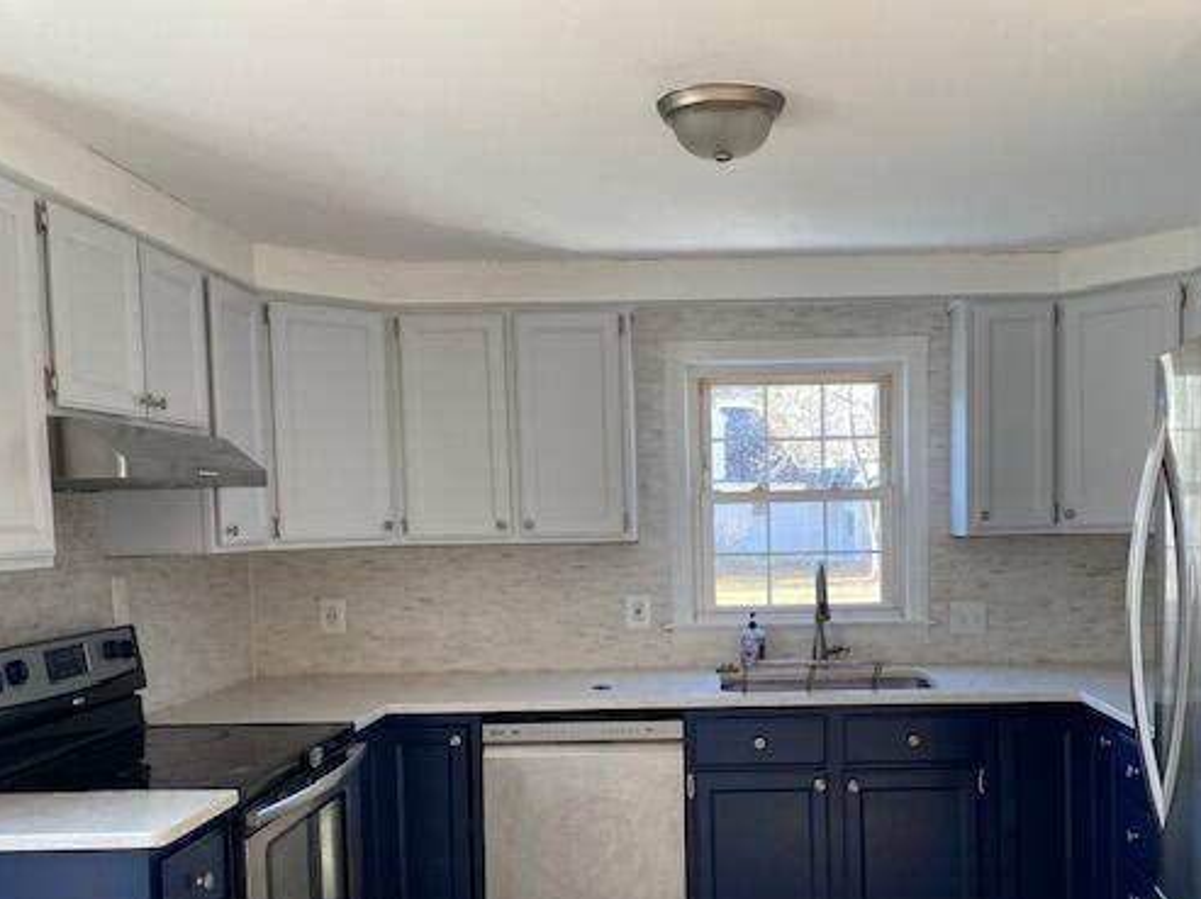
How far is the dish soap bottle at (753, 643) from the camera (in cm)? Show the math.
Edge pixels: (753, 612), (752, 666)
Actual size ≈ 18.5 cm
Size in pixels = √((753 − 752)² + (666 − 612)²) = 54 px
Focal length ≈ 1090 px
Distance = focal length × actual size / size in pixels = 1090 × 18.5 / 54 = 373.4 cm
